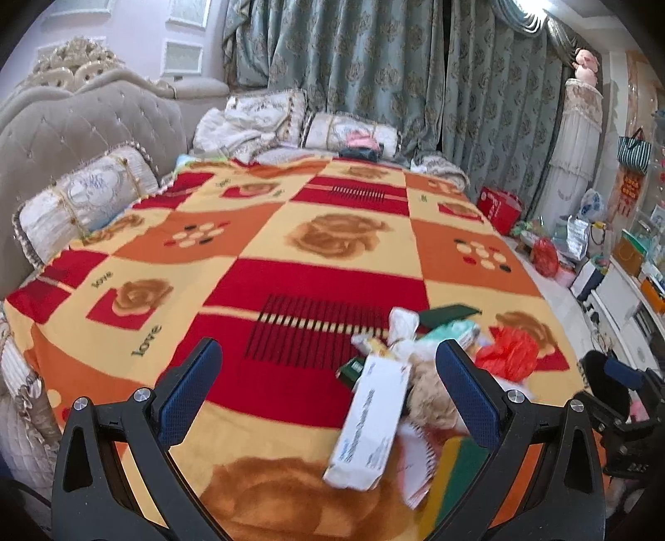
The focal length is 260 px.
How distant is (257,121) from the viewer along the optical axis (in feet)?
4.99

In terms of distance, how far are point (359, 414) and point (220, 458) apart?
13.2cm

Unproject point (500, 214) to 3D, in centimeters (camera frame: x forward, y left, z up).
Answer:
(181.1, -147.4, 49.9)

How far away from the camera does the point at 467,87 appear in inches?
56.89

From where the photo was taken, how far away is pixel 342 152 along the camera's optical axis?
54.41 inches

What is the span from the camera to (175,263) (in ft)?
1.41

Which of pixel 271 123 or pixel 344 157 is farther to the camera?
pixel 271 123

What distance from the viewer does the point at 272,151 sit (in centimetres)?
151.0

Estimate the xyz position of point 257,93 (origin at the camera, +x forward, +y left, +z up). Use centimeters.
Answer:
(166.7, 58.6, 145.9)

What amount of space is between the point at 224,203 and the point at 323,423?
627 millimetres

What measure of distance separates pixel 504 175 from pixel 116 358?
275.7 centimetres

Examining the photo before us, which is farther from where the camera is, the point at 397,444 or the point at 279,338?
the point at 279,338

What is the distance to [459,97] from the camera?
59.64 inches

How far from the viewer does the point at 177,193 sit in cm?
72.4

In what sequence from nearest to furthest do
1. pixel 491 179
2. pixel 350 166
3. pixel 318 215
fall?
pixel 318 215, pixel 350 166, pixel 491 179

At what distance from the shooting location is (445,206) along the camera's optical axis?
0.74m

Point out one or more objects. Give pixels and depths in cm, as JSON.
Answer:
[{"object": "white box", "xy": [370, 420], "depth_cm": 18.7}, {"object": "bed", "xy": [333, 287], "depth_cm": 37.3}]

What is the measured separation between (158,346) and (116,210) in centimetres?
67.6
